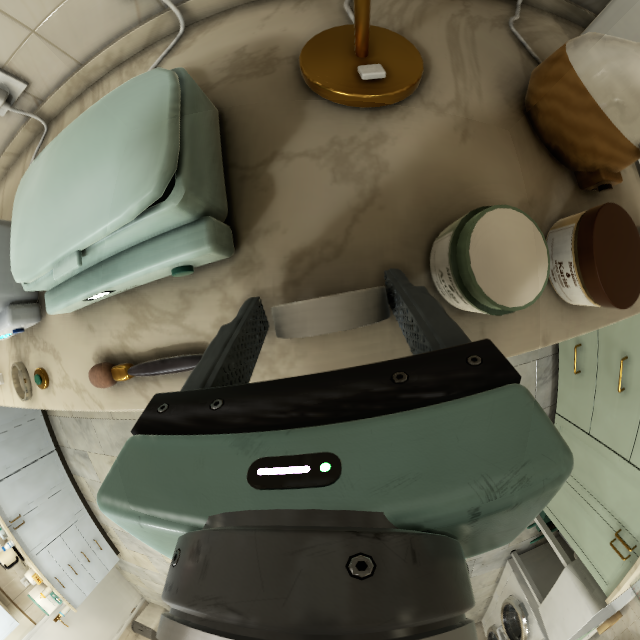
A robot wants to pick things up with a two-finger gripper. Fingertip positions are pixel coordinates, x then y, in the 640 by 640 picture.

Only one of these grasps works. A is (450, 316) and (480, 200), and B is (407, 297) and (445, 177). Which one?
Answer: A

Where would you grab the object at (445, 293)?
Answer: [[467, 197], [496, 328]]

